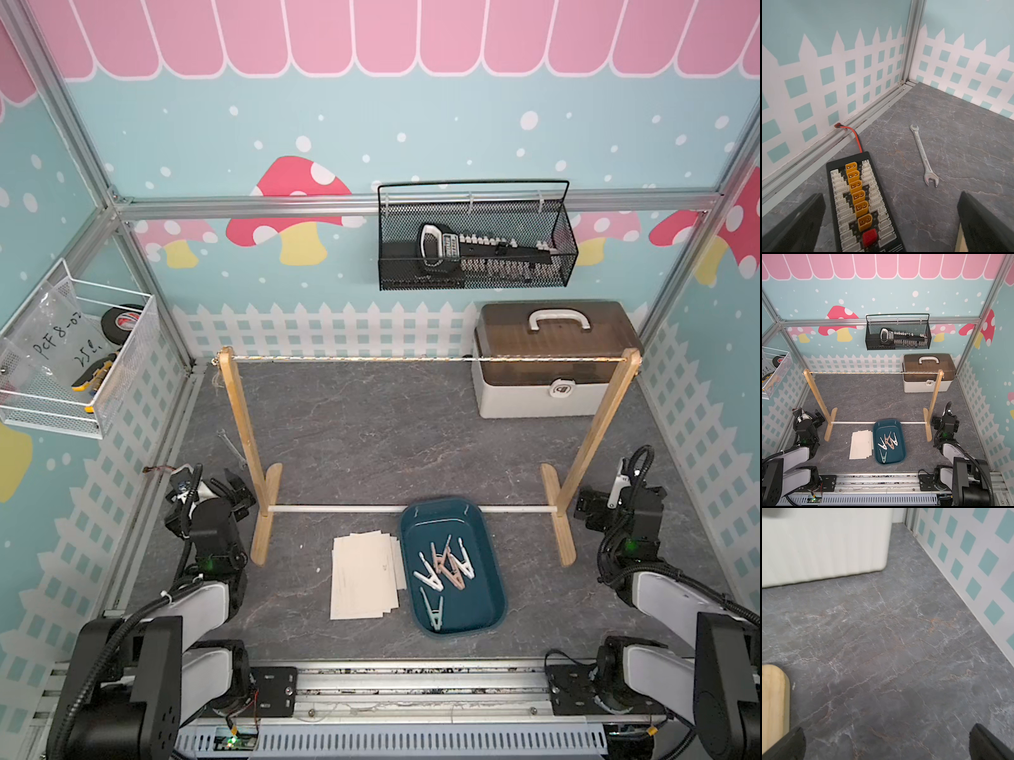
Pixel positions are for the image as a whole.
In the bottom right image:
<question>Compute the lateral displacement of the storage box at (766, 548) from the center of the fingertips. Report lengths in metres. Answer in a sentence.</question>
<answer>The lateral move that lines the hand up with the storage box at (766, 548) is 0.151 m to the left.</answer>
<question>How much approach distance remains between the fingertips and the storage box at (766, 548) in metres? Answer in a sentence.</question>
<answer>Looking down the gripper's axis, the fingertips are behind the storage box at (766, 548) by 0.175 m.</answer>
